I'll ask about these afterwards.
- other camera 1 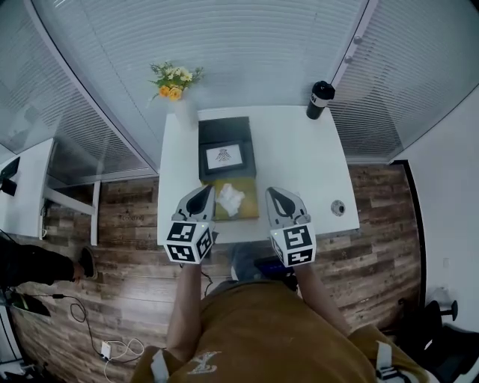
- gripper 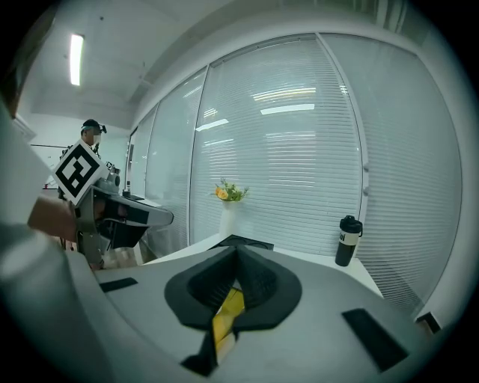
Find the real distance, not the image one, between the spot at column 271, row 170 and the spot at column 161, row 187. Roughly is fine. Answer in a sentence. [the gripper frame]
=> The vector from the spot at column 271, row 170 to the spot at column 161, row 187 has a length of 112 cm.
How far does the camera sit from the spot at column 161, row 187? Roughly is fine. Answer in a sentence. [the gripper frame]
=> The estimated depth of the spot at column 161, row 187 from the camera is 108 cm.
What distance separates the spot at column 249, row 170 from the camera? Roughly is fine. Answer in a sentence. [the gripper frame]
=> The range from the camera to the spot at column 249, row 170 is 64 cm.
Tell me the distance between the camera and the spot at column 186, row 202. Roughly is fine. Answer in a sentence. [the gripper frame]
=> The camera is separated from the spot at column 186, row 202 by 86 cm.
